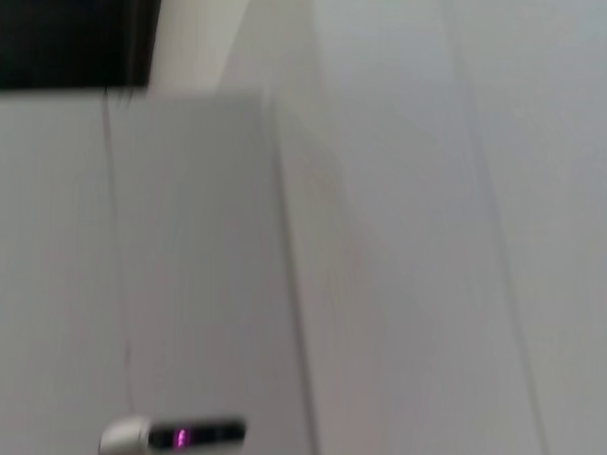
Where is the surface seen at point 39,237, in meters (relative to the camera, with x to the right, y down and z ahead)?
(-0.537, 0.020, 1.364)

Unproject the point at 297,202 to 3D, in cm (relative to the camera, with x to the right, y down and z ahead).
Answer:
(-1.1, -4.9, 129.7)

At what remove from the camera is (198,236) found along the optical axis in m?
1.402

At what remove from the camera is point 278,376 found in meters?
1.345

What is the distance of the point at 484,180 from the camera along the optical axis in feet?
2.308

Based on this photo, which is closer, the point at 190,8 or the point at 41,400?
the point at 41,400

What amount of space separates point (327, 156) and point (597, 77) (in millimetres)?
607

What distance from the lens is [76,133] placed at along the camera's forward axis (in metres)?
1.437

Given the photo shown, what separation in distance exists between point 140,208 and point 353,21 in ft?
2.088

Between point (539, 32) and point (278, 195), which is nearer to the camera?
point (539, 32)

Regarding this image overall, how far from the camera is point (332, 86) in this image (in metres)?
1.092

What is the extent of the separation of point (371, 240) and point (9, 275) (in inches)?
30.70

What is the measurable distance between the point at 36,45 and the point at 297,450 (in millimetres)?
3798

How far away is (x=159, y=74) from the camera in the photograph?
2857 millimetres

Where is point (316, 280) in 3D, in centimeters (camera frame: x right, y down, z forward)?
(2.4, 9.7, 121.6)

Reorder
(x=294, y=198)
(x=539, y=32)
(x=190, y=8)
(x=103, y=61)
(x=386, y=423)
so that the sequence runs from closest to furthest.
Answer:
(x=539, y=32) → (x=386, y=423) → (x=294, y=198) → (x=190, y=8) → (x=103, y=61)

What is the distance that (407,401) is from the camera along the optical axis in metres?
0.889

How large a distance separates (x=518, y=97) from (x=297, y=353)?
0.834 meters

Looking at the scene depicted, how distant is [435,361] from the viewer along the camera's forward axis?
0.812 m

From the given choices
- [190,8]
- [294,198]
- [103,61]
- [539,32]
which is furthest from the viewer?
[103,61]

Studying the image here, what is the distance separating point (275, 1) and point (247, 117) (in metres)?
0.260

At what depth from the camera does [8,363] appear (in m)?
1.297

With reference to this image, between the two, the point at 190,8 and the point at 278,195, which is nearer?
the point at 278,195
